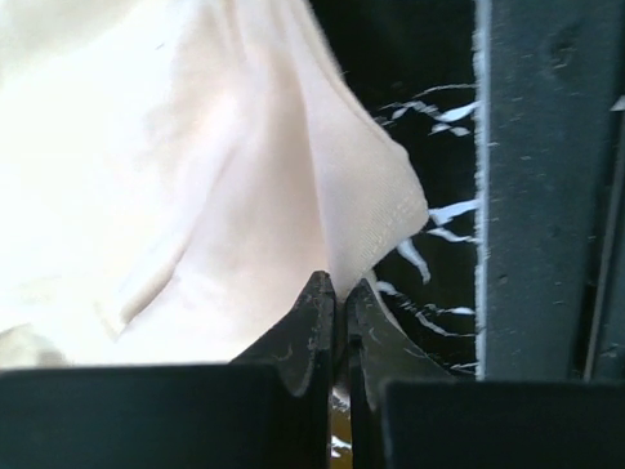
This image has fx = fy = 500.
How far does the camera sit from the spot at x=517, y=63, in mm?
The estimated depth of the spot at x=517, y=63 from the camera is 150 mm.
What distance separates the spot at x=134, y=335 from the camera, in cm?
The z-distance from the camera to the spot at x=134, y=335 is 28.7 cm.
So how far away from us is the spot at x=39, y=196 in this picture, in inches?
Seen from the camera, the spot at x=39, y=196 lies at a depth of 10.2 in.
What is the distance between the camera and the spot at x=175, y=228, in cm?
The estimated depth of the spot at x=175, y=228 from the camera is 22.8 cm.
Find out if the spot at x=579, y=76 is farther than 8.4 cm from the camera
yep
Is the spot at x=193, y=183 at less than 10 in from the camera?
yep
